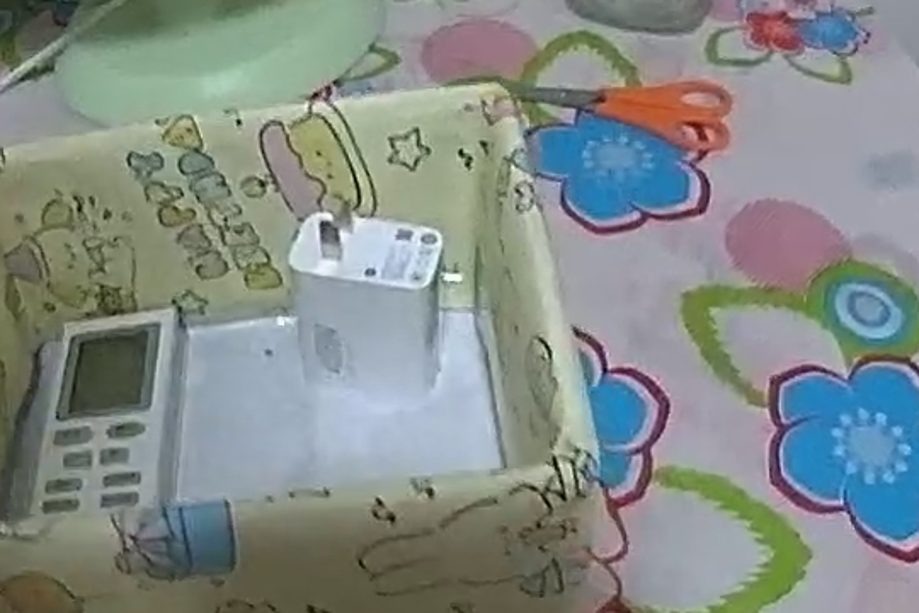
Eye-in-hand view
In the image, the white remote is, relative to the white charger, on the left.
direction to move the yellow cartoon-print box near (211, 593) to reach the white charger, left or right: right
Vertical direction of the yellow cartoon-print box near (211, 593) from the white charger in the frame: down
